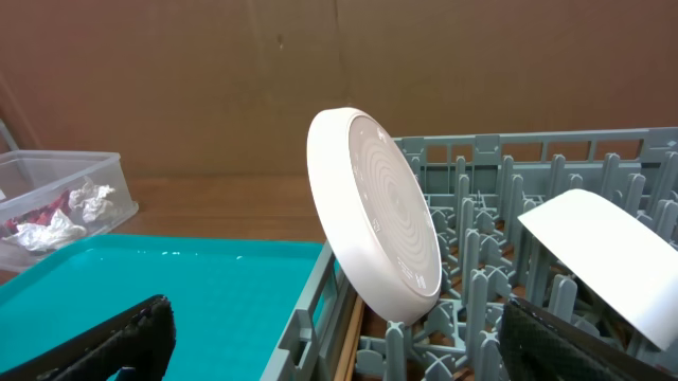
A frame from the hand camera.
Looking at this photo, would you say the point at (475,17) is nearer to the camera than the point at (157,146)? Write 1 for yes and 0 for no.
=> 1
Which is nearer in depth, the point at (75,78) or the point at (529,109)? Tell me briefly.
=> Looks like the point at (529,109).
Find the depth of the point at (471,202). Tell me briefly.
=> Depth: 318 mm.
